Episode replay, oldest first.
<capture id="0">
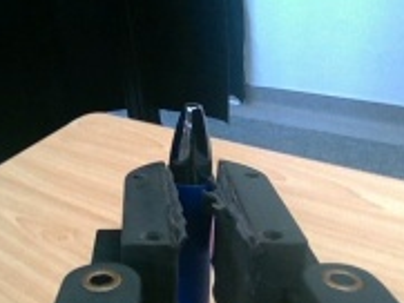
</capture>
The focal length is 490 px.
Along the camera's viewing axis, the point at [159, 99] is six feet out.
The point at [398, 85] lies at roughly six feet from the camera.
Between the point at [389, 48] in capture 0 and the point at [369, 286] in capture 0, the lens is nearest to the point at [369, 286] in capture 0.
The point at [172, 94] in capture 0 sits five feet from the camera.
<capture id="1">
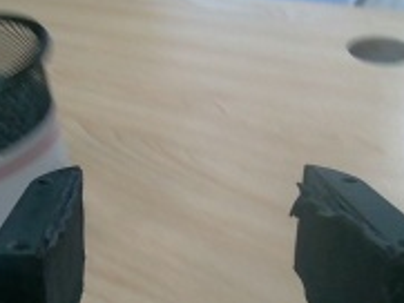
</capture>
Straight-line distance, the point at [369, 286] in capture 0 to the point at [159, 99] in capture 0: five feet.
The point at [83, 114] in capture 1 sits one foot from the camera.
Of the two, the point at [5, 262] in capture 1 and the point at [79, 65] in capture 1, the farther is the point at [79, 65] in capture 1.
